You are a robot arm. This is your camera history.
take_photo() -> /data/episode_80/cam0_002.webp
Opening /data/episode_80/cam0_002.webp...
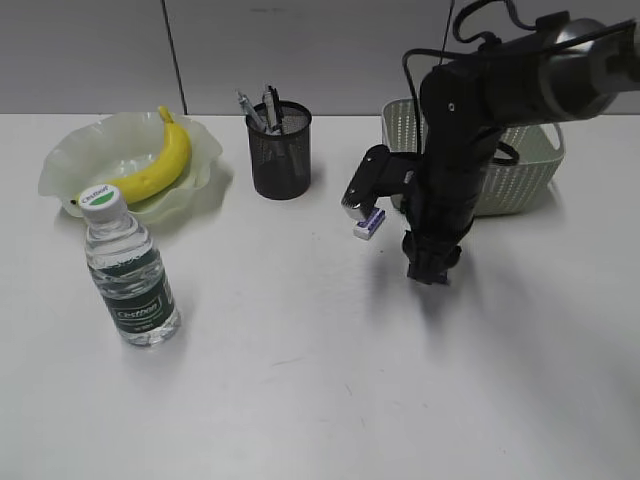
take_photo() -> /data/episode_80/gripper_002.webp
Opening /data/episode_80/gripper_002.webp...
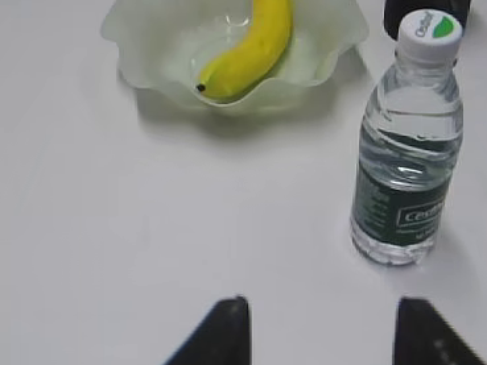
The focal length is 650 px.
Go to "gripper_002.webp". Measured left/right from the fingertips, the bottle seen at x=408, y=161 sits 5.3cm right.
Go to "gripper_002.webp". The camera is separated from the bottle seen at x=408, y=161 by 36.3cm.
